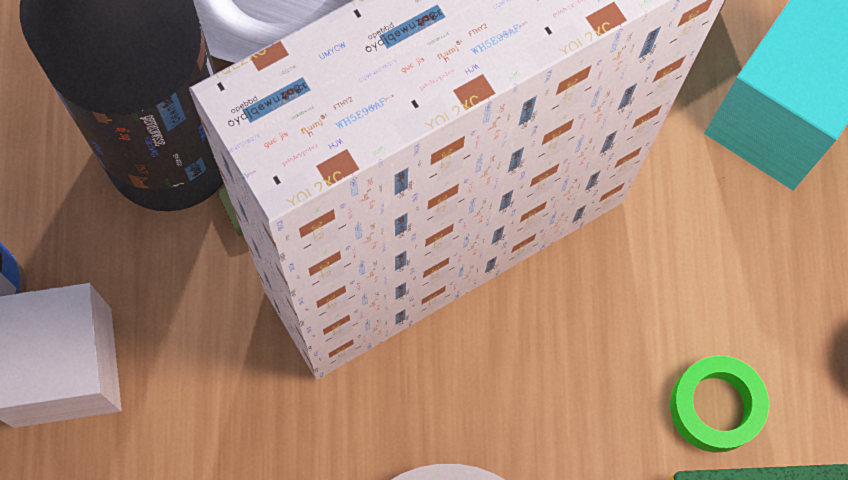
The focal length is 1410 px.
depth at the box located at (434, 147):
51.7 centimeters
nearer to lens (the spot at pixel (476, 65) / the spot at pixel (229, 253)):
the spot at pixel (476, 65)
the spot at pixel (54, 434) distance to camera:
76.3 centimeters
